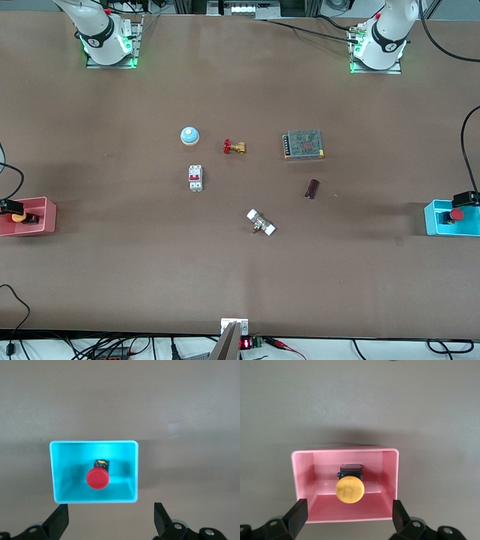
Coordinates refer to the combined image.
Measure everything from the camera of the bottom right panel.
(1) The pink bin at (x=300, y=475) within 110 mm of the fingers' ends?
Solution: yep
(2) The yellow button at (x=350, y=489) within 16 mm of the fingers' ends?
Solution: nope
